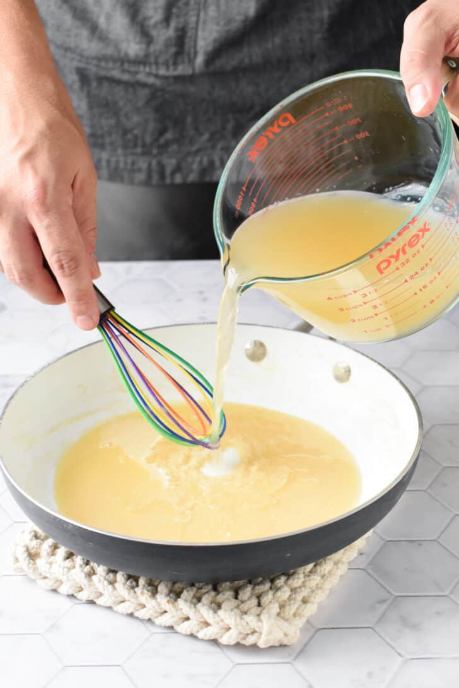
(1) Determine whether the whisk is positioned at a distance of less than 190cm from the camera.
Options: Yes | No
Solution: Yes
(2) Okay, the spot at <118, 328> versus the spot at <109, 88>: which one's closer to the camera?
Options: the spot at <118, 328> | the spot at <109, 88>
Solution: the spot at <118, 328>
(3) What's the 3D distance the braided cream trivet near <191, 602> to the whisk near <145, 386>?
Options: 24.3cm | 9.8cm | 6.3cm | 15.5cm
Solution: 24.3cm
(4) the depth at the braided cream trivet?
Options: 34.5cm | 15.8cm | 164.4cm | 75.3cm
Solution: 75.3cm
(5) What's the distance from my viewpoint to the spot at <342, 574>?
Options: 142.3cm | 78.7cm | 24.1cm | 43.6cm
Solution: 78.7cm
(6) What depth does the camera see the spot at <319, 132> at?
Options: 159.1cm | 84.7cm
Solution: 84.7cm
